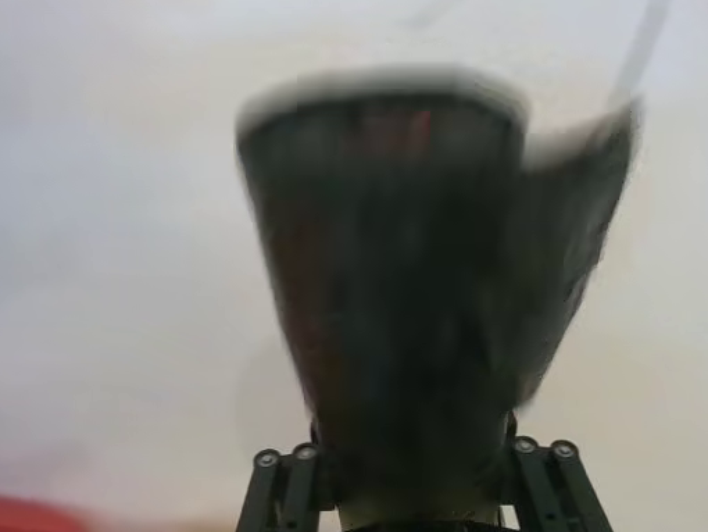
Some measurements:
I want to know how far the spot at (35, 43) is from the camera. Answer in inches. approximately 8.4 in
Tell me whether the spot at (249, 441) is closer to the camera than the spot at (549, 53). nope
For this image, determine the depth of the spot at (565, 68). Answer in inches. approximately 7.5 in
